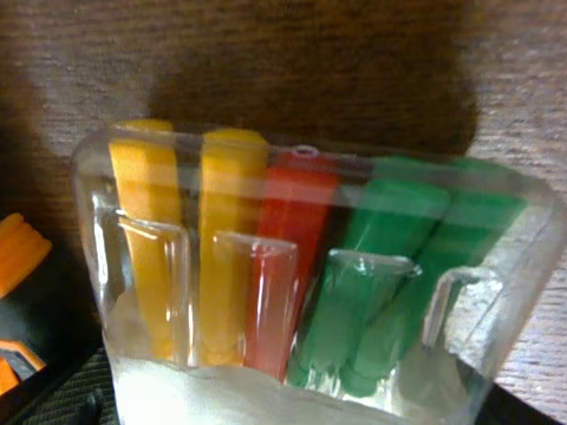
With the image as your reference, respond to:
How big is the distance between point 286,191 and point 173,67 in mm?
33

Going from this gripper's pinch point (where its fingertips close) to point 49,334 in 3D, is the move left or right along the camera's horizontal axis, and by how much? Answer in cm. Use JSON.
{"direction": "left", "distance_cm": 4.6}

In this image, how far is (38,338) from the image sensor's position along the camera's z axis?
0.268 feet

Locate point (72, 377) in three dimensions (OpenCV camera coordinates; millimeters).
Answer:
(-40, 31, 69)

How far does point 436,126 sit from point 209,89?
0.04 meters

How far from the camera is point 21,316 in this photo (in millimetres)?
78

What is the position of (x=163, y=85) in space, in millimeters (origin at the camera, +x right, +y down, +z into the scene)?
(-22, -23, 68)

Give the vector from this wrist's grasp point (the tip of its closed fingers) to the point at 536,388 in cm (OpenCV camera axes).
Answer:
(7.3, 1.1, 0.9)

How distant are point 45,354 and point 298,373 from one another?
61 millimetres

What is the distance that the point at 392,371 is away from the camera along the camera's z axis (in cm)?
6.1

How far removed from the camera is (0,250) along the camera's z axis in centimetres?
7.4

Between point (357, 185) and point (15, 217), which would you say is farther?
point (15, 217)

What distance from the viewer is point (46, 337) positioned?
83mm

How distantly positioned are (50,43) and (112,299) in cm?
4.7

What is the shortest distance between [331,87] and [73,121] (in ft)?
0.16

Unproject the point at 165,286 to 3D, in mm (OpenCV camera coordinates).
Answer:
(-19, 12, 62)

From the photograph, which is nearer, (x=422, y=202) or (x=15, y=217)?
(x=422, y=202)

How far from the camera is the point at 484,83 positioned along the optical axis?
65 millimetres

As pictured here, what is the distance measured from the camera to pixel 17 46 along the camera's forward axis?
65mm

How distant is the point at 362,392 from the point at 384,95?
0.05m

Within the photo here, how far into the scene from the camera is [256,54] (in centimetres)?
6.4

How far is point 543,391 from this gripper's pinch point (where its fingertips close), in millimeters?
76

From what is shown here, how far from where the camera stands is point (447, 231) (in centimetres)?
5.2
